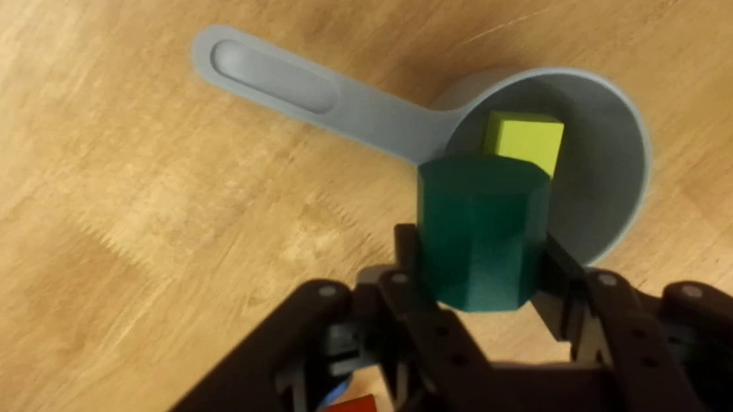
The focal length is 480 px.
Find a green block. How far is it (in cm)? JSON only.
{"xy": [484, 234], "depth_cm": 13.3}
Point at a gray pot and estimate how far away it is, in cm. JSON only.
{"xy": [640, 151], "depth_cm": 17.9}
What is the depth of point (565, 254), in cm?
14.3
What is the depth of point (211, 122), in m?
0.210
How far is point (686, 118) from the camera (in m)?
0.243
